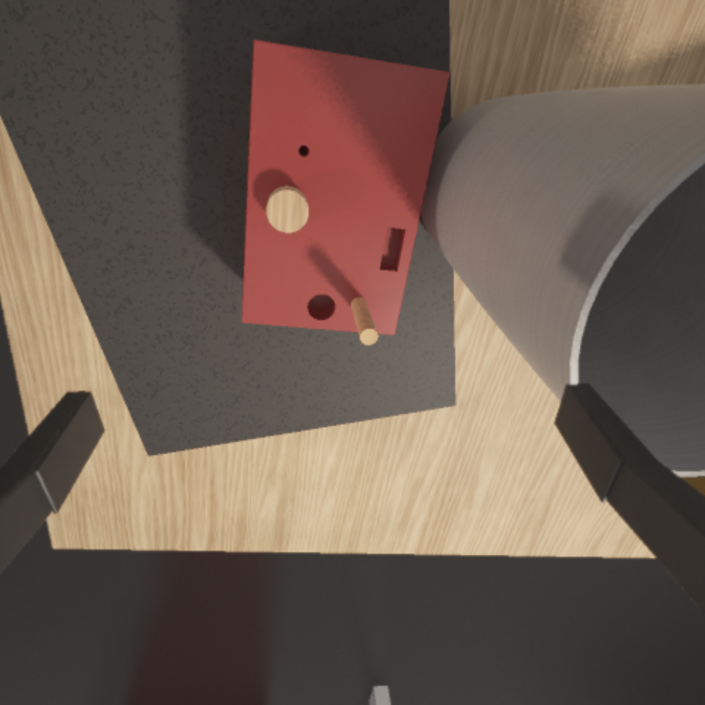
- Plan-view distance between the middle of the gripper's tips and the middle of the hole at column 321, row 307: 3.6 cm
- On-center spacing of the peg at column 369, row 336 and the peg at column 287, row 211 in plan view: 6.2 cm
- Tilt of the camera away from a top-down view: 30 deg
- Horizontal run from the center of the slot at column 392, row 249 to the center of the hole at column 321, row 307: 4.7 cm
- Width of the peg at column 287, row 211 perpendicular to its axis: 1.9 cm
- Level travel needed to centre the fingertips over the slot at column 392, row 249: 4.2 cm
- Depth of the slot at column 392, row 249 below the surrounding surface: 0.8 cm
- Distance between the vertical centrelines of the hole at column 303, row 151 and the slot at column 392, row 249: 6.3 cm
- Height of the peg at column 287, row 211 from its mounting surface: 1.0 cm
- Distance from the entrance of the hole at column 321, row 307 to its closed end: 1.1 cm
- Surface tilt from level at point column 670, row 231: 88 deg
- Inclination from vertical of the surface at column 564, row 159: 1 deg
